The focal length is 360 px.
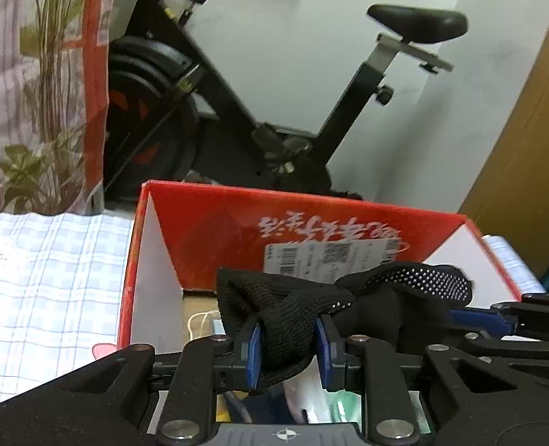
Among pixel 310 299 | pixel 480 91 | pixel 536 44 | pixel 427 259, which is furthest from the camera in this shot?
pixel 480 91

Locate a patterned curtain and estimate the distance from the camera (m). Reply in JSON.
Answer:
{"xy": [4, 51], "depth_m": 0.401}

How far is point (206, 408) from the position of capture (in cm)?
6.6

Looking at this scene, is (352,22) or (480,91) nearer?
(480,91)

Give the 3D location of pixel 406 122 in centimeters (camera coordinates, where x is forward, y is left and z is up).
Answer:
(117.7, -45.4, 35.2)

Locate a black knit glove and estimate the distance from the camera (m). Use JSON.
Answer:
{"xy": [289, 320], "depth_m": 0.142}

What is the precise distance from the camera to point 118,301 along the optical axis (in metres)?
0.315

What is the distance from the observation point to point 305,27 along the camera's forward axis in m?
1.013

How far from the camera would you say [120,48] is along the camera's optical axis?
804 mm

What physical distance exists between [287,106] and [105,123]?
582 mm

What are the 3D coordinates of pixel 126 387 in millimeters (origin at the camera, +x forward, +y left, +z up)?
(72, 34, -37)

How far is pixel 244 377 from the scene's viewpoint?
0.095 m

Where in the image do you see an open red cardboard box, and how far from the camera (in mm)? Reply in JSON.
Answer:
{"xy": [208, 228], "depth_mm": 286}

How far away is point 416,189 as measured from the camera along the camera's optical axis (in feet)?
3.425

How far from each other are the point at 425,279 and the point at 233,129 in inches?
32.90

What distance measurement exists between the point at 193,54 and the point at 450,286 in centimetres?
85.9

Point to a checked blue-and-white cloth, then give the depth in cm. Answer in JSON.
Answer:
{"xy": [4, 296], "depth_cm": 27.7}

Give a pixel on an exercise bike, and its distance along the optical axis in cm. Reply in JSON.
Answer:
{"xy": [224, 109], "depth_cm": 91.7}

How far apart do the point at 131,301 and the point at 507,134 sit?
2.327 feet

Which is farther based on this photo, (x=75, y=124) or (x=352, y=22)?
(x=352, y=22)

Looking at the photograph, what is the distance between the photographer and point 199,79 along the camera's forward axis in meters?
0.863

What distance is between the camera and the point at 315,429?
6.0 centimetres
